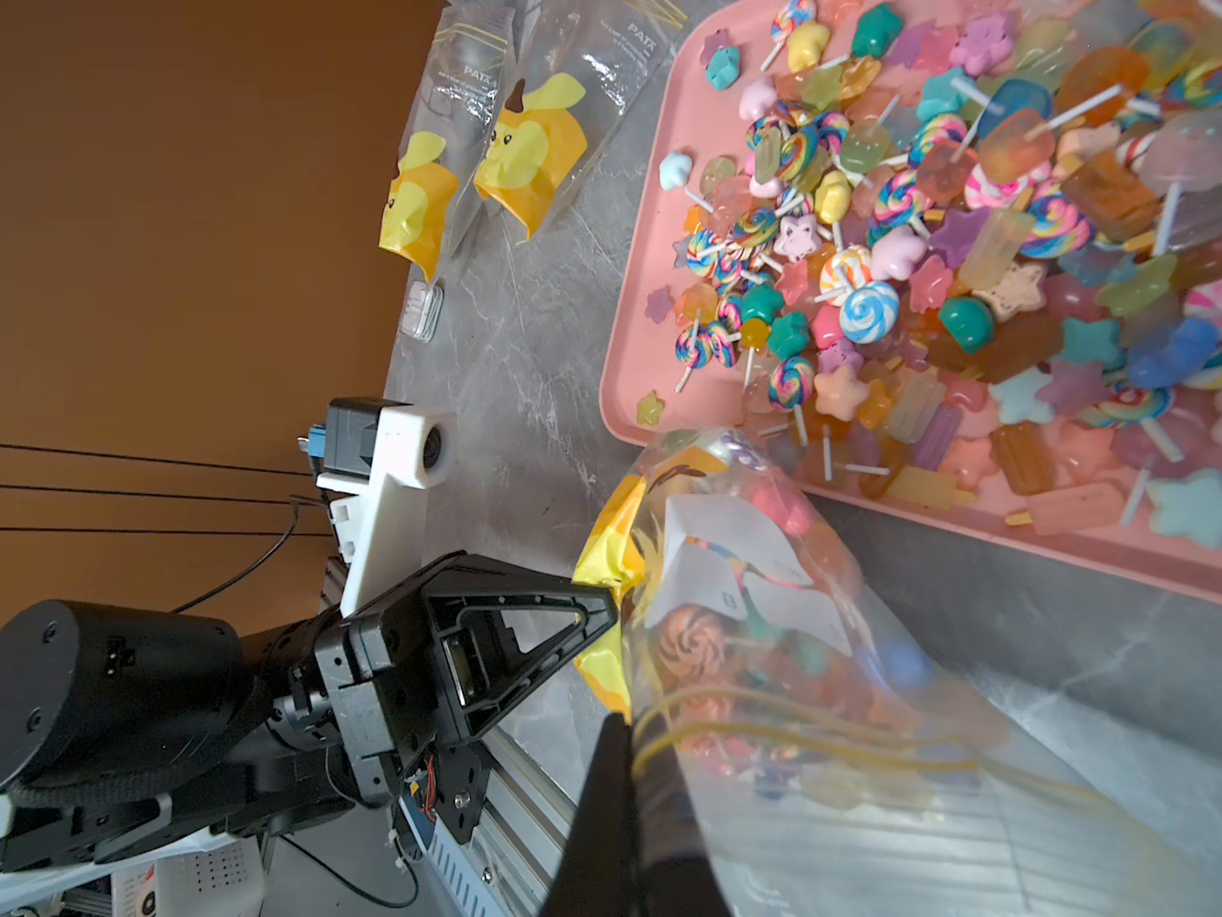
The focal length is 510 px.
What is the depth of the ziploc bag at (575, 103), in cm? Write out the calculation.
Physical span ≈ 8.1 cm
Endpoints: (521, 68), (614, 128)
Apparent span = √((614 - 521)² + (128 - 68)²) = 111 px
Distance from the camera = focal length × physical span / apparent span = 510 × 8.1 / 111 = 37.2 cm
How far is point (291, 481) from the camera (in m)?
0.623
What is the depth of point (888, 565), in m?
0.235
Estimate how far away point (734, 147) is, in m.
0.321
